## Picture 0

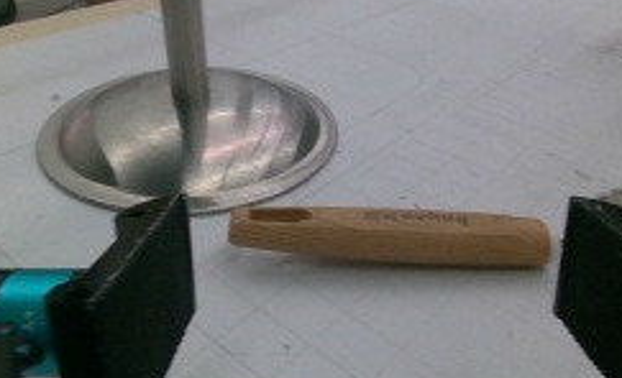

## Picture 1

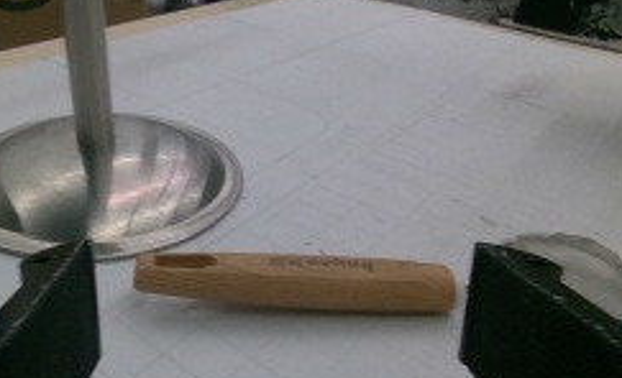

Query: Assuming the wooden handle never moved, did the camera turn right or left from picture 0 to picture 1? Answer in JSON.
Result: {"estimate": "right"}
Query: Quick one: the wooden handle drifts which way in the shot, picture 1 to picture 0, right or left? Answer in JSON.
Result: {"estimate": "right"}
